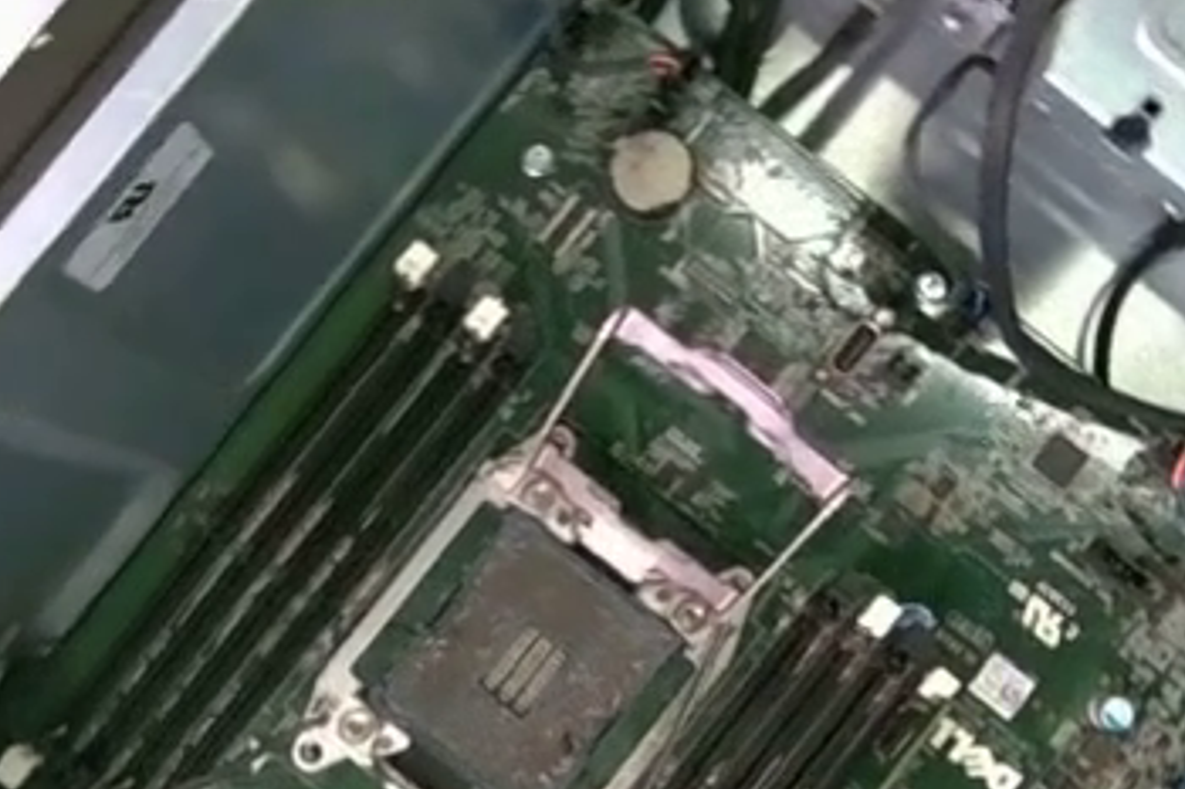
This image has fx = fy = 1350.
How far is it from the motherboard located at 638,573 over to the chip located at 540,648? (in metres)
0.030 m

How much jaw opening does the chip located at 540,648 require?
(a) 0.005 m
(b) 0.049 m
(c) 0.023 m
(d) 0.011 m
b

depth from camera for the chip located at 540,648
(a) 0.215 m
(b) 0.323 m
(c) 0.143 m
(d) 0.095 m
b

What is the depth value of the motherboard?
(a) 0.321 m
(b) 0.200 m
a

